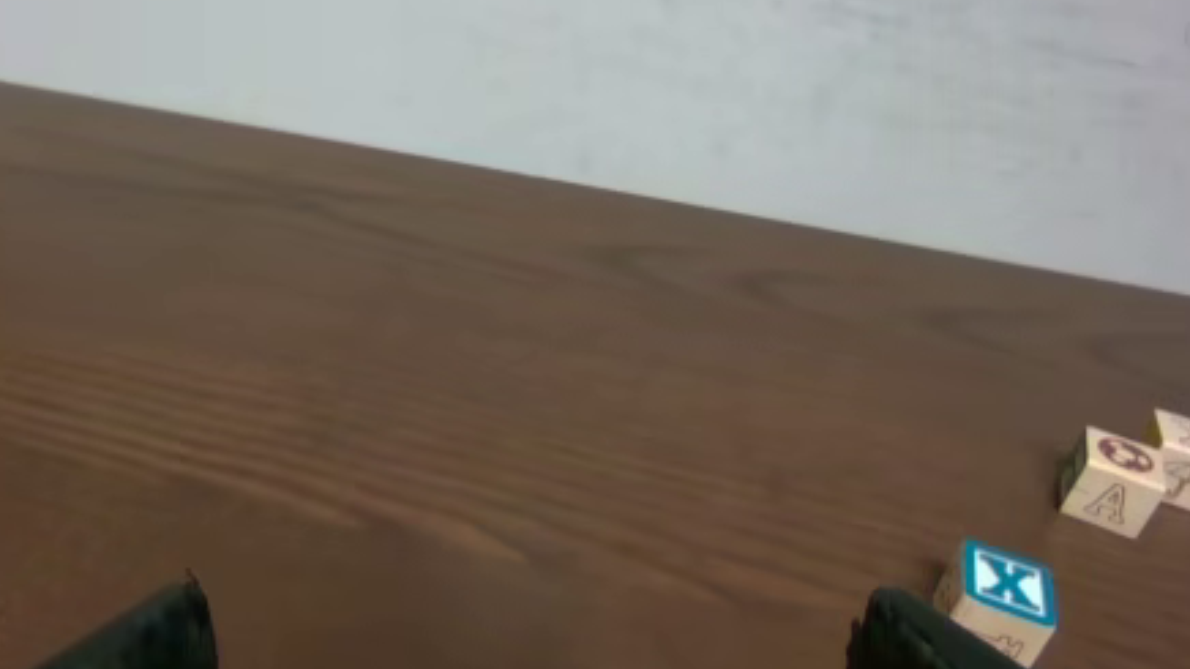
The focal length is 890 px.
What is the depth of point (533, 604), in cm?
30.5
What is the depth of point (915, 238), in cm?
59.2
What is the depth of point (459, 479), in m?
0.353
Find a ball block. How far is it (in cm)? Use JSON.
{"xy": [1109, 476], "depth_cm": 36.3}
